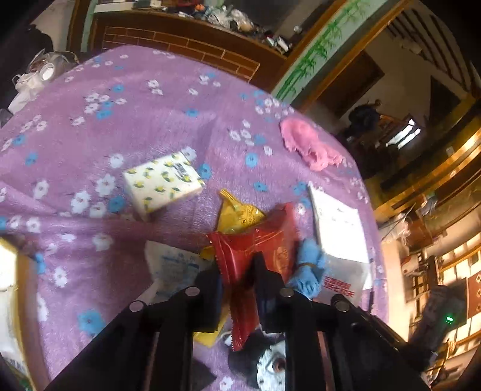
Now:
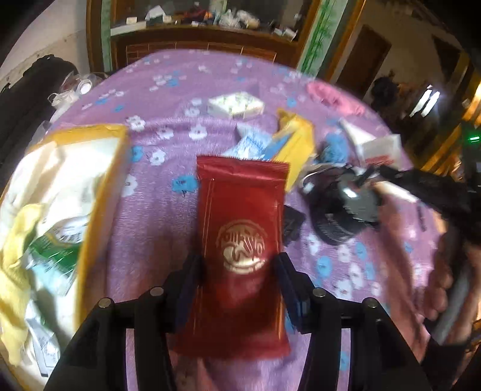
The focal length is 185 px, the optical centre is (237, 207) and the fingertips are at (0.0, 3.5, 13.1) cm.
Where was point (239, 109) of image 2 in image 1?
[160, 200]
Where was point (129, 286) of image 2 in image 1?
out of view
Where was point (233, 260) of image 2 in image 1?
out of view
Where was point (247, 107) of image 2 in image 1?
[175, 195]
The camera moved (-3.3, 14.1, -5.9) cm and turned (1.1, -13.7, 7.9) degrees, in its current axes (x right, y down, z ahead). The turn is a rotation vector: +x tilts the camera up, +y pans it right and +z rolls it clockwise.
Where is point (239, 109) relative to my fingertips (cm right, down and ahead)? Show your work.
In image 1: (160, 200)
Lens distortion: too large to triangulate
Depth ≈ 23.1 cm
Right of the camera ≈ 0.2 cm
Down from the camera ≈ -13.6 cm
Offset = (right, down, depth) - fingertips = (0.2, -13.6, 23.1) - (0.0, 3.5, 13.1) = (0.2, -17.1, 10.0) cm
Is that point where the fingertips would close? no
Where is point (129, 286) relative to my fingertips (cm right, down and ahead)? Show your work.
In image 1: out of view, so can't triangulate
Depth ≈ 11.9 cm
Right of the camera ≈ -8.6 cm
Down from the camera ≈ 6.3 cm
Offset = (right, down, depth) - fingertips = (-8.6, 6.3, 11.9) - (0.0, 3.5, 13.1) = (-8.6, 2.8, -1.2) cm
Is that point where the fingertips would close? no
